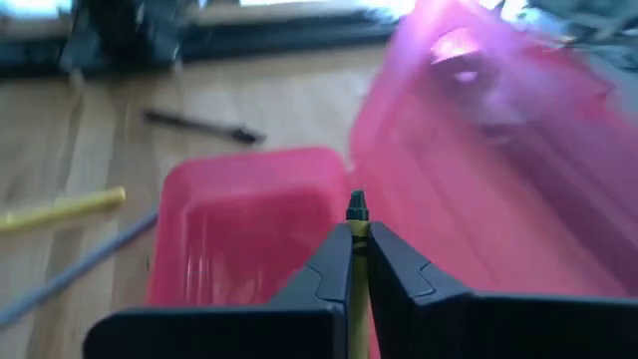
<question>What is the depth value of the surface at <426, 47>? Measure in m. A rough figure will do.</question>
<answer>0.20</answer>
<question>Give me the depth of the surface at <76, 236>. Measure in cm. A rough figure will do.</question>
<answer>25</answer>
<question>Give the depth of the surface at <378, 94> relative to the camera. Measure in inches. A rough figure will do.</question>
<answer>10</answer>
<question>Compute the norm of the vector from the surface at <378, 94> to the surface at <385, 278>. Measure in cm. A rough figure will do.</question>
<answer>20</answer>
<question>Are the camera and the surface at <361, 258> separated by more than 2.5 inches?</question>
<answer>Yes.</answer>
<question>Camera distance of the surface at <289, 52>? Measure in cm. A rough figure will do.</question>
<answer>46</answer>
